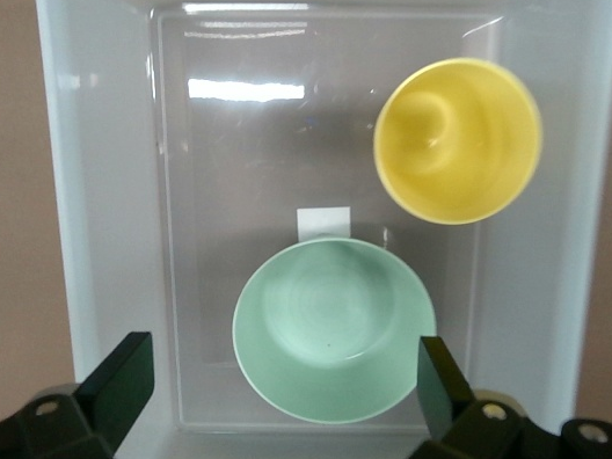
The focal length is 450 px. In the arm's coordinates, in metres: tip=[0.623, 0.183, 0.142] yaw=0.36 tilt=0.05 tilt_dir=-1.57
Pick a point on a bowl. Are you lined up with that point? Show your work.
Bowl: at (333, 314)
Going straight down, the gripper lands at: (304, 254)
Error right in the picture ≈ 0.020 m
Error up in the picture ≈ -0.044 m
Picture right, in the arm's axes = (cos(yaw), sin(yaw)) = (cos(0.36), sin(0.36)) = (0.936, 0.352)
Picture up, in the arm's axes = (-sin(yaw), cos(yaw)) = (-0.352, 0.936)
Move = error right × picture right + error up × picture up = 0.020 × (0.936, 0.352) + (-0.044) × (-0.352, 0.936) = (0.034, -0.034) m
Target = tip + move = (0.623, 0.183) + (0.034, -0.034) = (0.657, 0.149) m
Length of the move = √(0.034² + (-0.034)²) = 0.048 m
Lined up (within 0.02 m)? 0.048 ≥ 0.02, so no
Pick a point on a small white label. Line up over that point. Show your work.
Small white label: at (315, 221)
Going straight down, the gripper lands at: (304, 254)
Error right in the picture ≈ 0.008 m
Error up in the picture ≈ 0.022 m
Picture right, in the arm's axes = (cos(yaw), sin(yaw)) = (cos(0.36), sin(0.36)) = (0.936, 0.352)
Picture up, in the arm's axes = (-sin(yaw), cos(yaw)) = (-0.352, 0.936)
Move = error right × picture right + error up × picture up = 0.008 × (0.936, 0.352) + 0.022 × (-0.352, 0.936) = (0.000, 0.023) m
Target = tip + move = (0.623, 0.183) + (0.000, 0.023) = (0.623, 0.206) m
Length of the move = √(0.000² + 0.023²) = 0.023 m
Already lined up (within 0.02 m)? 0.023 ≥ 0.02, so no
